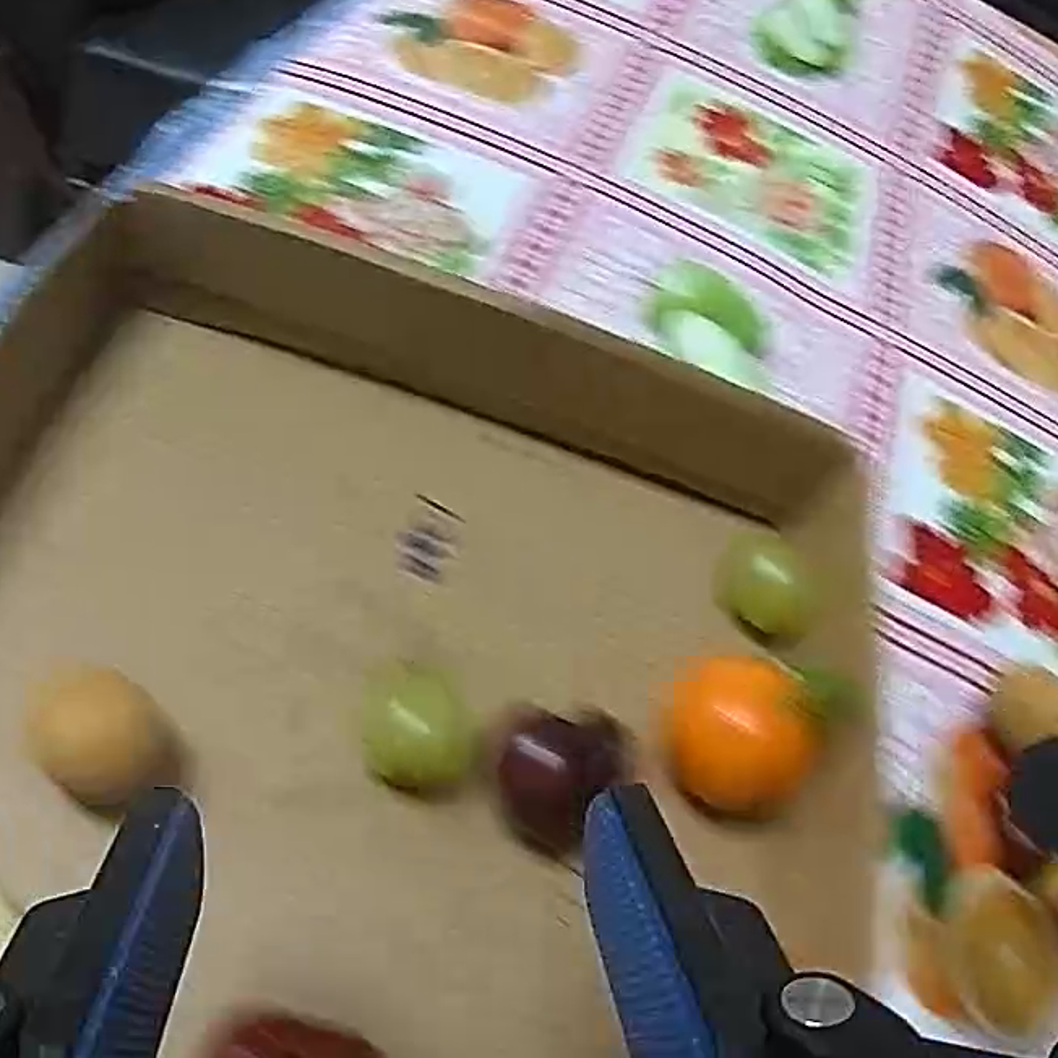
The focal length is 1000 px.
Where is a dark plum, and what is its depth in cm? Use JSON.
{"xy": [550, 763], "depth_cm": 18.8}
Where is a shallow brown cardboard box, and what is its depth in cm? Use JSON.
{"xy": [279, 523], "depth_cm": 23.2}
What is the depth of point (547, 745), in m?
0.189
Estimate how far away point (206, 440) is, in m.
0.242
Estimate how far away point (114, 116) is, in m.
1.062
